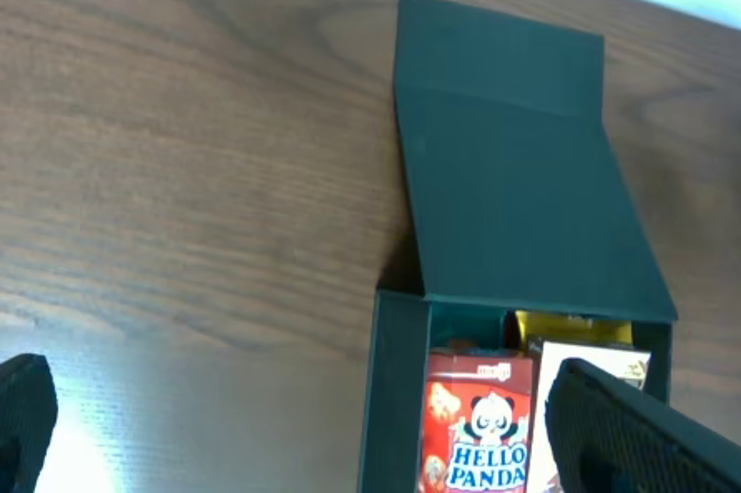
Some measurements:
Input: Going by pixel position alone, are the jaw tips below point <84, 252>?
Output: Yes.
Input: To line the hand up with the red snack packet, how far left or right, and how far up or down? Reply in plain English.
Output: 4.5 in to the right and 7.1 in down, then it's aligned.
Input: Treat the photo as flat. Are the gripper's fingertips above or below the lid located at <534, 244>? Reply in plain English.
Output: In the photo, the gripper's fingertips are below the lid located at <534, 244>.
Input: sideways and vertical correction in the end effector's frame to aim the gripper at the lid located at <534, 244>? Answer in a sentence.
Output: The alignment correction needed for the lid located at <534, 244> in gripper coordinates is 6.6 in to the right and 5.0 in down.
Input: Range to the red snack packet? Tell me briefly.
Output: Around 13.1 in.
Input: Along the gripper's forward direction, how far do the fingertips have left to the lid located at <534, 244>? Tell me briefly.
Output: Around 10.1 in forward.
